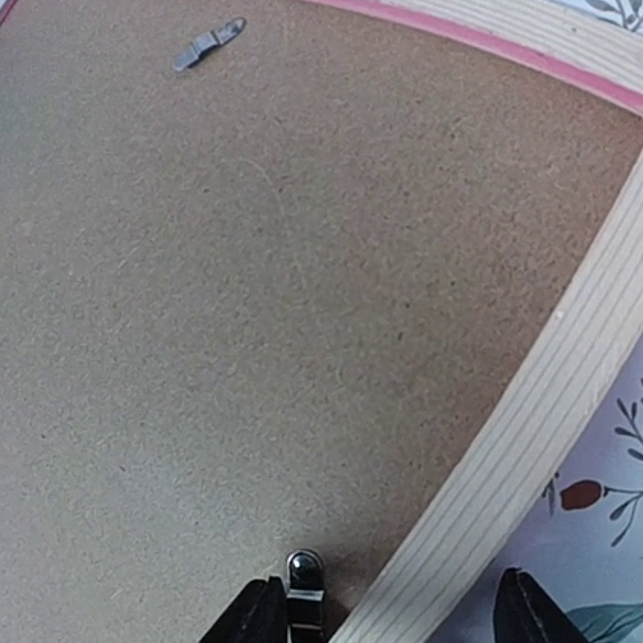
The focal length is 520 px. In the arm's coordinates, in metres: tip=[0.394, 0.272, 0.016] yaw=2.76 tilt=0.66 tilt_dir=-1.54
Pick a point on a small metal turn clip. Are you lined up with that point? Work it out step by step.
Small metal turn clip: pixel (205, 43)
Spot straight below the gripper: (389, 601)
Offset right in the image ≈ -0.057 m
Offset up in the image ≈ 0.151 m
Image right, in the arm's axes = (cos(yaw), sin(yaw)) = (cos(2.76), sin(2.76)) = (-0.928, 0.372)
Image up, in the arm's axes = (-sin(yaw), cos(yaw)) = (-0.372, -0.928)
Move = offset right × image right + offset up × image up = -0.057 × (-0.928, 0.372) + 0.151 × (-0.372, -0.928) = (-0.003, -0.161) m
New position = tip + move = (0.394, 0.272) + (-0.003, -0.161) = (0.391, 0.111) m
Distance to move = √((-0.003)² + (-0.161)²) = 0.161 m
Lined up (within 0.02 m)? 0.161 ≥ 0.02, so no
